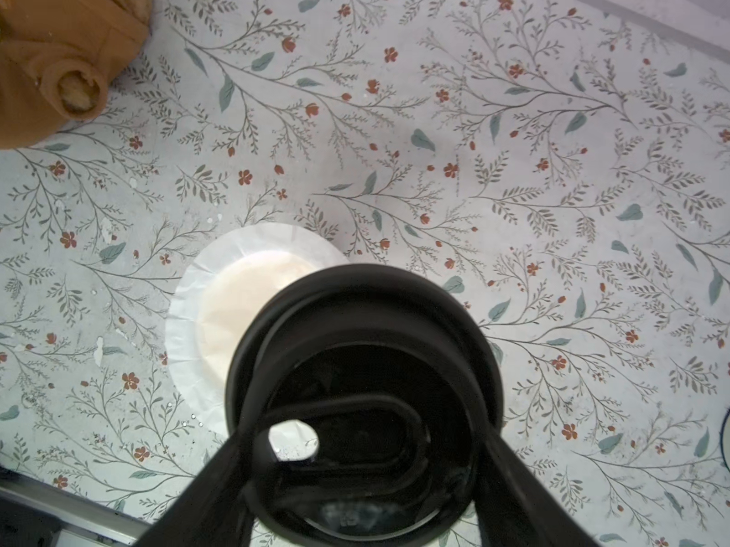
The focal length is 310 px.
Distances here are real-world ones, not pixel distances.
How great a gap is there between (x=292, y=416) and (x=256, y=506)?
19 mm

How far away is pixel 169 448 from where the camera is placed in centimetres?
35.4

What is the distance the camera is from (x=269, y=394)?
8.2 centimetres

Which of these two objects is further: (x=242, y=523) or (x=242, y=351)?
(x=242, y=351)

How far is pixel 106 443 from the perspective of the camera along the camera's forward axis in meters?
0.352

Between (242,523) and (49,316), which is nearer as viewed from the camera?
(242,523)

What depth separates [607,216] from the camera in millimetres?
362

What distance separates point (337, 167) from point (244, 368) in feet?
0.966

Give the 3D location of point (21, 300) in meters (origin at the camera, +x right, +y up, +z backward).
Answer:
(-0.391, -0.029, -0.349)

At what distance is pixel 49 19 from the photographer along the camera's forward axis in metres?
0.269

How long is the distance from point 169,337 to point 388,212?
24.9 centimetres

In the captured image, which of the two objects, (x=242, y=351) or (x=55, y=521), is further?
(x=55, y=521)

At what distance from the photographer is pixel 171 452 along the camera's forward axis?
0.354 metres

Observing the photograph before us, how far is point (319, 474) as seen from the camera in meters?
0.092

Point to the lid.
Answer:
(357, 331)

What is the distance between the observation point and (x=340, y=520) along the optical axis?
9.4 centimetres

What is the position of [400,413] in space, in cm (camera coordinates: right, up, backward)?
(1.0, -3.6, -8.6)

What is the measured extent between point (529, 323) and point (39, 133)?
1.864 feet
